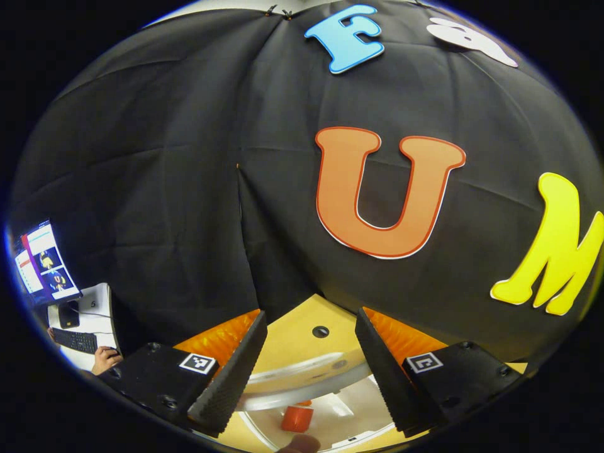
what depth is the point at 180,186 at

Around 55.0 cm

what depth is the point at 160,188 at

Around 52.0 cm

what depth is the point at 469,323 at

Around 27.0 cm

what depth is the point at 248,172 at

Around 58.2 cm

what depth is the point at 222,115 at

Around 52.8 cm

what depth is the point at 380,132 at

Around 32.6 cm

What is the depth value of the point at 356,279?

Around 45.0 cm

